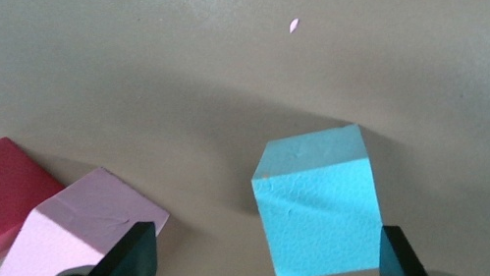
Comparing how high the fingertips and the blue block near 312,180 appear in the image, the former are lower.
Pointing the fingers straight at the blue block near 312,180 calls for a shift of 2 centimetres to the right and 2 centimetres up.
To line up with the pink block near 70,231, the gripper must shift left.
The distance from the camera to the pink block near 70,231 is 21 centimetres.
